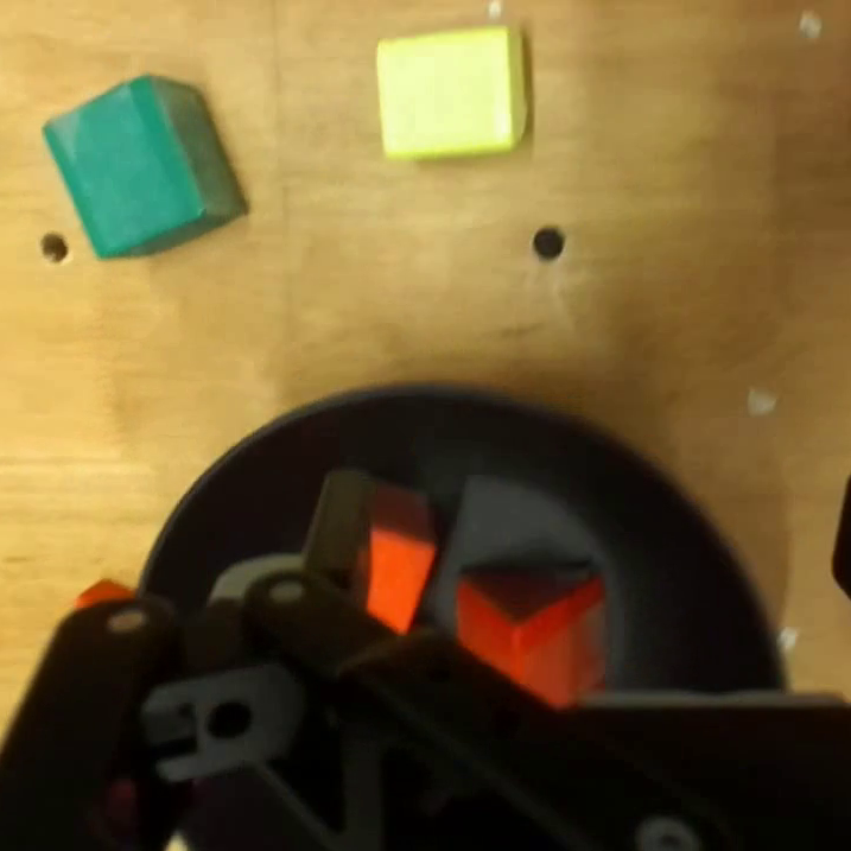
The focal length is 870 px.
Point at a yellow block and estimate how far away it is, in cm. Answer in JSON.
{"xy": [450, 72], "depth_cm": 21.8}
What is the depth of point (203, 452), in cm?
28.9
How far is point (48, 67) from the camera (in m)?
0.269
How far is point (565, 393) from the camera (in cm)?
26.2
